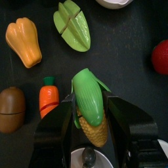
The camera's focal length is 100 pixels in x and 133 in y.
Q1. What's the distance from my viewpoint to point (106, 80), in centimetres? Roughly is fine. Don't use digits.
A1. Twenty-two centimetres.

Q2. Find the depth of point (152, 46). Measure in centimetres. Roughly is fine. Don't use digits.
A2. Twenty-three centimetres.

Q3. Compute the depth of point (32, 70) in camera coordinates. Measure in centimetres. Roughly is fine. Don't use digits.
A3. Twenty-two centimetres.

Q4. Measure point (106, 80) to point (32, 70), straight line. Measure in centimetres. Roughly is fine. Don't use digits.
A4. Sixteen centimetres.

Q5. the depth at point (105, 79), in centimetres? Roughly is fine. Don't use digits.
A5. Twenty-two centimetres.

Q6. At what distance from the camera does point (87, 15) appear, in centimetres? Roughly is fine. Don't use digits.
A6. Twenty-three centimetres.

